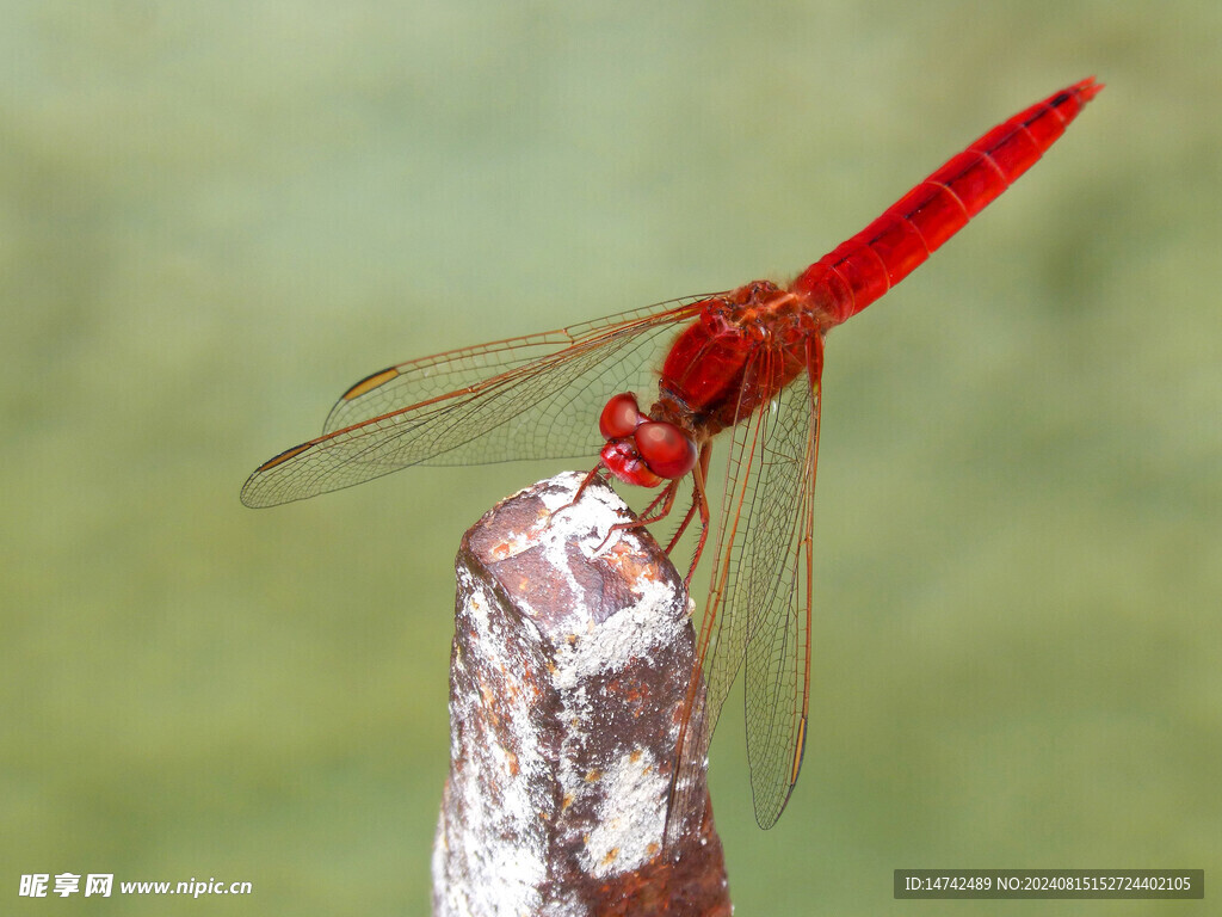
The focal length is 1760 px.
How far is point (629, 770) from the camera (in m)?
0.09
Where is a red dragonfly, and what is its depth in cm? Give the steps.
Position in the image: (682, 426)
Opposite edges: (242, 500), (1098, 91)
Size in pixels = sqrt((1098 - 242)**2 + (500 - 91)**2) = 949 px
Physical size ~ 5.6 cm
Distance from the camera = focal length * physical size / size in pixels = 1760 * 5.6 / 949 = 10.4 cm
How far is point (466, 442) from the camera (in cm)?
10.8
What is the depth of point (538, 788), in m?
0.09
